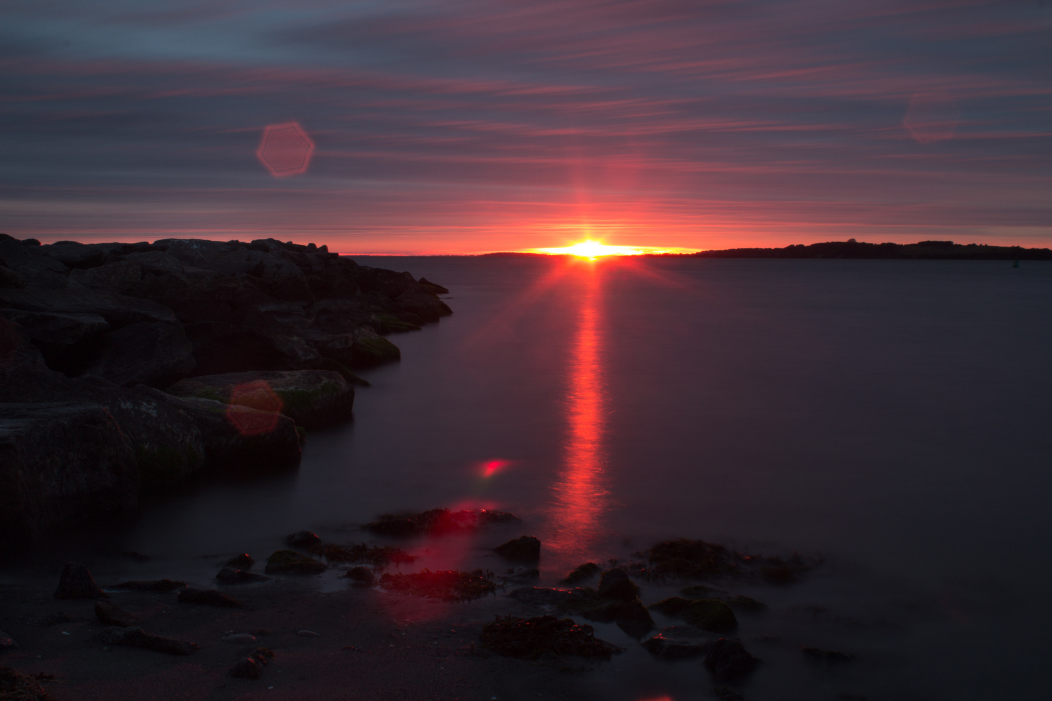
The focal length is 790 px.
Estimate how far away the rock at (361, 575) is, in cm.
701.6
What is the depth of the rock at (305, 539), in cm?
818.8
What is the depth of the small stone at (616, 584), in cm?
672.3
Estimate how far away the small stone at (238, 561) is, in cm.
735.5
